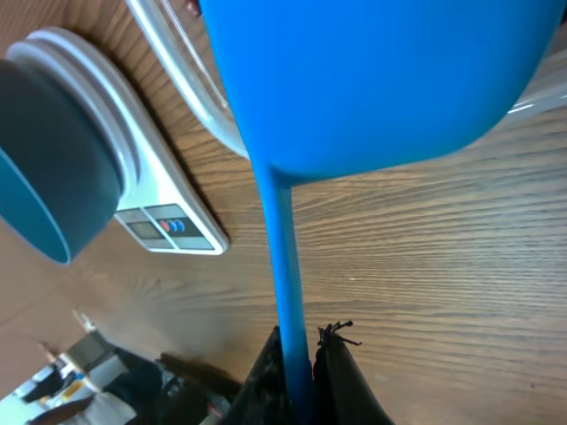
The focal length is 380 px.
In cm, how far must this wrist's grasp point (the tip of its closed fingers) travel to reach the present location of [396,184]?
13.6

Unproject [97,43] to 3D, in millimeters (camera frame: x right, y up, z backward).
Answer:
(-142, 130, -305)

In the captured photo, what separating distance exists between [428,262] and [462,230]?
3.5cm

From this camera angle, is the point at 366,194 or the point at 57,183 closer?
the point at 366,194

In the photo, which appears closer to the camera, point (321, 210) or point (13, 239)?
point (321, 210)

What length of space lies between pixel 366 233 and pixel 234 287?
0.667 feet

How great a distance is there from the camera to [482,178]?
0.18m

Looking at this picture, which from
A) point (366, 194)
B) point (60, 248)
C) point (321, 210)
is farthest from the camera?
point (60, 248)

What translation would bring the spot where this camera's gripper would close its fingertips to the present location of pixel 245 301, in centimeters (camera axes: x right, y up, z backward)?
(-4.8, -6.0, -31.7)

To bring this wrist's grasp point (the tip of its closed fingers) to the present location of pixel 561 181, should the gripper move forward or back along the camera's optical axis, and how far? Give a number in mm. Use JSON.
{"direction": "forward", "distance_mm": 59}

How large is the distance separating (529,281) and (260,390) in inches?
7.25

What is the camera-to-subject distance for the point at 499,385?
0.813ft

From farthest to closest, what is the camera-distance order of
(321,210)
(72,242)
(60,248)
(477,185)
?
1. (60,248)
2. (72,242)
3. (321,210)
4. (477,185)

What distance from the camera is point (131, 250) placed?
1.752 ft

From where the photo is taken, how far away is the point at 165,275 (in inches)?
20.00

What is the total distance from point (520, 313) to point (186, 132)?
0.26m

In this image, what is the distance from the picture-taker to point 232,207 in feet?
1.06

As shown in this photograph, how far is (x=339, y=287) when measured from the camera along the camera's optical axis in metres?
0.30

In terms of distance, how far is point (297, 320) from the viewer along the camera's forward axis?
0.229 ft

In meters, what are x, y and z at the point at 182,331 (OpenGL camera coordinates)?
(-0.154, -0.183, -0.605)

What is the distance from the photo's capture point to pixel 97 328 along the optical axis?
1026 millimetres

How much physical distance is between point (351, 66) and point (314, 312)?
0.29 m

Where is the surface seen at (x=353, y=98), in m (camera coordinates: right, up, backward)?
(0.013, 0.021, -0.069)

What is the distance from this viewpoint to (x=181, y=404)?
0.62 meters

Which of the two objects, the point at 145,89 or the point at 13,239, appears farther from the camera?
the point at 13,239

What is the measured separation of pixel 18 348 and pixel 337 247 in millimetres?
941

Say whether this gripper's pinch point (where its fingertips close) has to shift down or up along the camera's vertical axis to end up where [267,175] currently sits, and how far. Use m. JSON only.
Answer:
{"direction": "up", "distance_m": 0.041}
